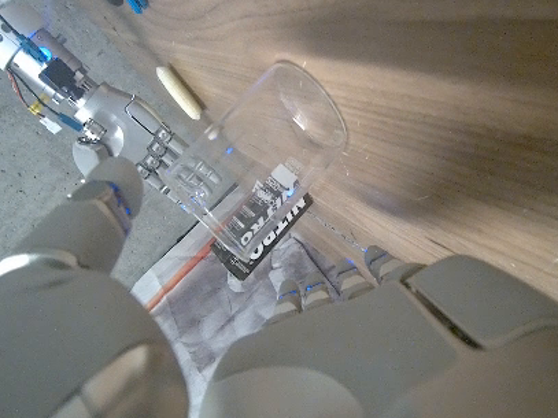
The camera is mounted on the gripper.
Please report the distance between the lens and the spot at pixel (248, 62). ~23.6 centimeters
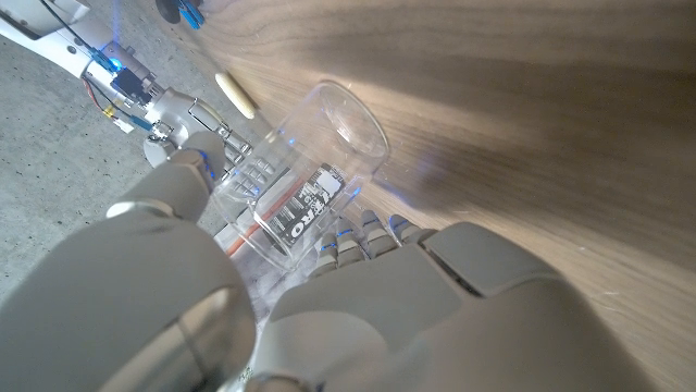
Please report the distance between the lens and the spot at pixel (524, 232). ~11.8 centimeters
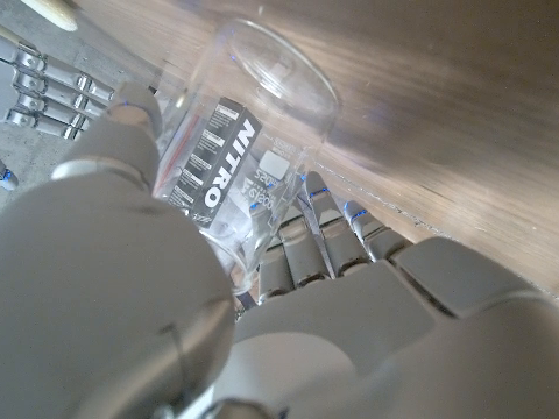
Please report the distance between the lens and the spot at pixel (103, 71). ~76.6 centimeters
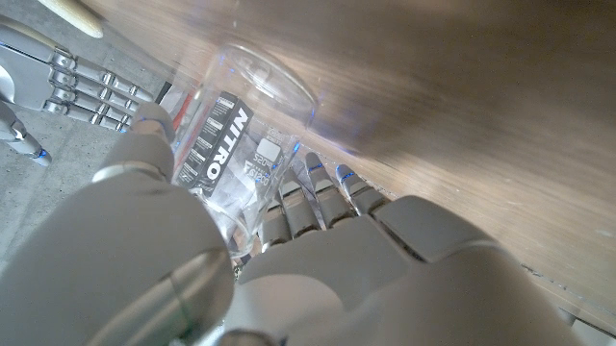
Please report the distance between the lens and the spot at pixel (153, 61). ~44.6 centimeters
